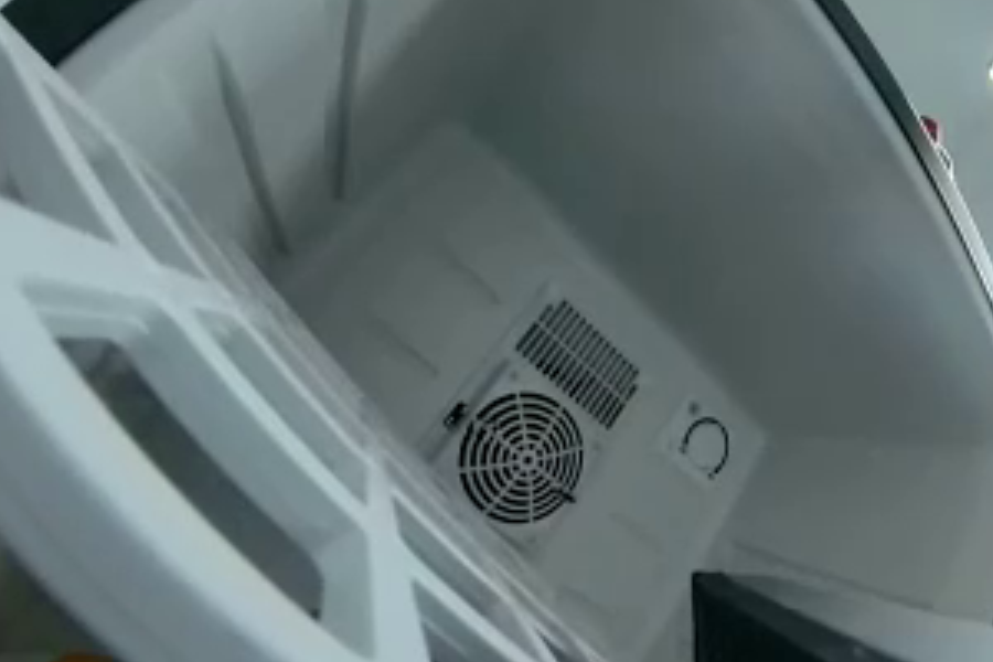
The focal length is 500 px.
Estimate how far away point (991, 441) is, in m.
0.228
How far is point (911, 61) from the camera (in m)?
1.625
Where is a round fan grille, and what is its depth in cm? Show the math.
Location: (521, 451)
Edges: (505, 519), (537, 394)
Apparent span = sqrt((537 - 505)^2 + (519 - 394)^2) = 129 px
Real span: about 7.6 cm
Depth = focal length * real span / apparent span = 500 * 7.6 / 129 = 29.5 cm
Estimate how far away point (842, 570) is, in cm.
25.7
